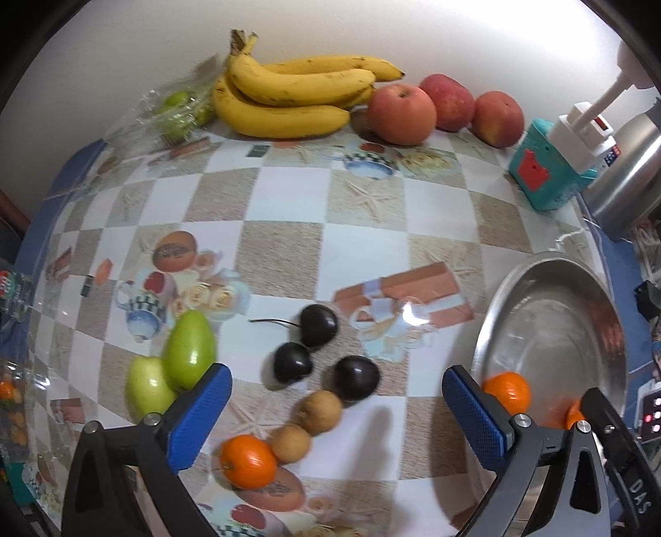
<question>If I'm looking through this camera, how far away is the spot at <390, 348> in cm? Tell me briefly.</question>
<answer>Around 16.5 cm.</answer>
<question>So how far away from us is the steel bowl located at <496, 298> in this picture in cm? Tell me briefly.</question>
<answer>It's 14.4 cm away.</answer>
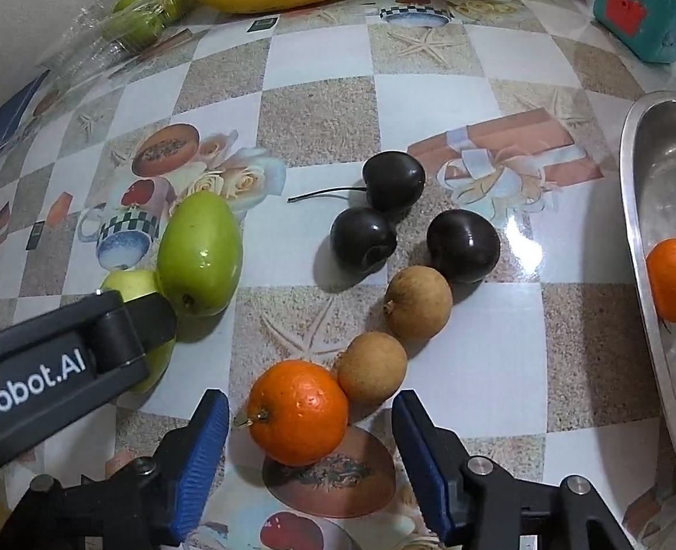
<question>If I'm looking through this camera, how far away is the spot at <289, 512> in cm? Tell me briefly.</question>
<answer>Around 11.9 cm.</answer>
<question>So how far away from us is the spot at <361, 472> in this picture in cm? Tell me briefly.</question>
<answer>It's 12.1 cm away.</answer>
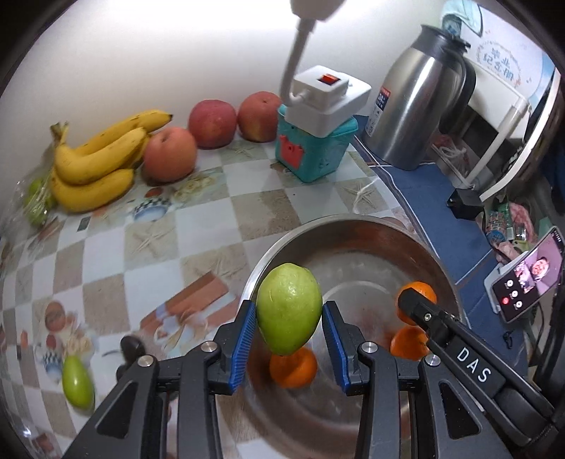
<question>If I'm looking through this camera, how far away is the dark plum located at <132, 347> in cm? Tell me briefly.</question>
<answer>Around 13.6 cm.</answer>
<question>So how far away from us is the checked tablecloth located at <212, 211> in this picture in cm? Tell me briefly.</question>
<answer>It's 22.9 cm away.</answer>
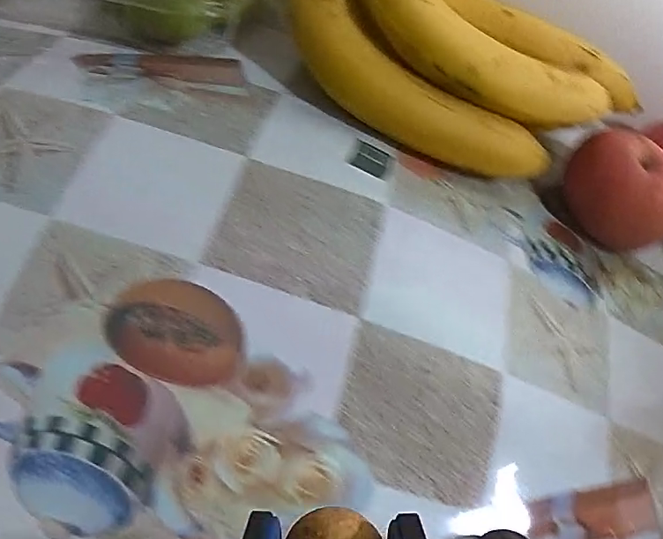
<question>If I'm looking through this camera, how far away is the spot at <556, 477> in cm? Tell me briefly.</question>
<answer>Around 20.4 cm.</answer>
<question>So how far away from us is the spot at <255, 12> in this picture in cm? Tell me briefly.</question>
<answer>It's 29.6 cm away.</answer>
